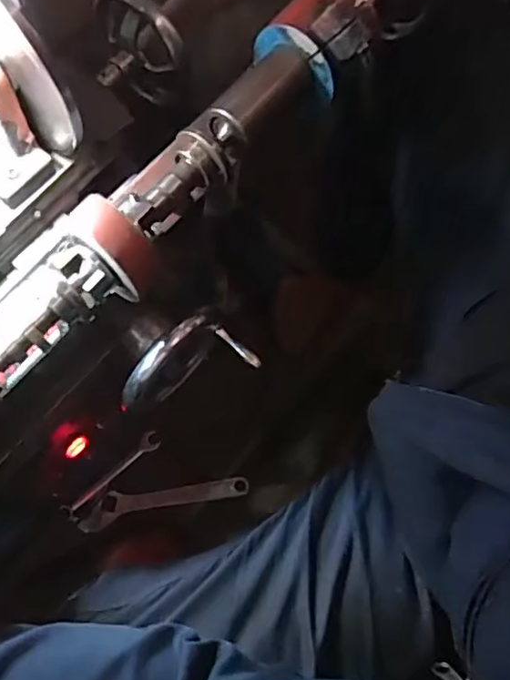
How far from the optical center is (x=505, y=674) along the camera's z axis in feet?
0.742

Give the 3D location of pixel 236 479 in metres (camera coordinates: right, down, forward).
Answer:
(-0.043, 0.240, 0.994)

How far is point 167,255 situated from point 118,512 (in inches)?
19.65

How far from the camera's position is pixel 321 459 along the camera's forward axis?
111.0 centimetres

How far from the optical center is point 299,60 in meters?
0.494

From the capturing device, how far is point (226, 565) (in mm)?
478

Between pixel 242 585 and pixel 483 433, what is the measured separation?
0.257 metres

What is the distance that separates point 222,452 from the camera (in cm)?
104.0

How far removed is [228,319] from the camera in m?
1.001

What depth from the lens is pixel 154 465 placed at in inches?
38.80

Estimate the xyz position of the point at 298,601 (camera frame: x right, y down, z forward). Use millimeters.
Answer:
(28, 207, 466)

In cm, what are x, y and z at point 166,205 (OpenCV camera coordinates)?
(-7.5, -10.3, 46.5)

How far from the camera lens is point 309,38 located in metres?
0.476

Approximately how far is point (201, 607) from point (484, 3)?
0.820 m

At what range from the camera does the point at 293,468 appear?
1.092m

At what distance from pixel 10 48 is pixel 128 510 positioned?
72.3cm
